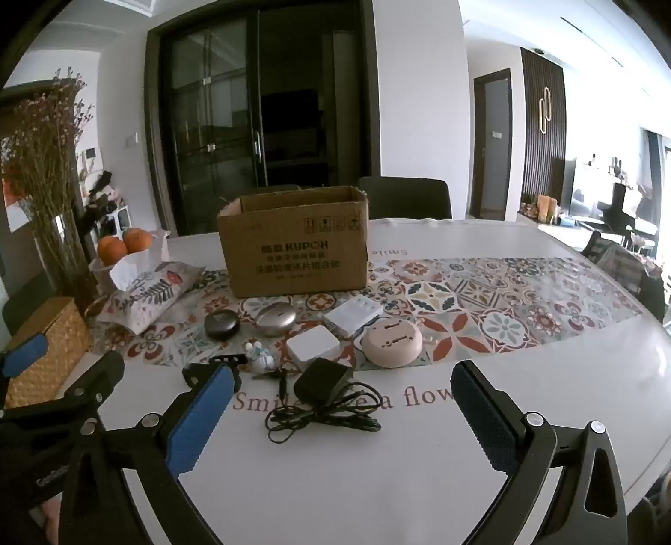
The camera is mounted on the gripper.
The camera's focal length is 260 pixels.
Which sits in front relative to the camera, the black round case at x=222, y=325 or point x=209, y=243?
black round case at x=222, y=325
What's the camera depth reading for the silver oval case at x=275, y=320, in centimeters? Digits only.
34.6
Is the fabric tissue pouch at x=149, y=294 more distant from the camera than 23 centimetres?
yes
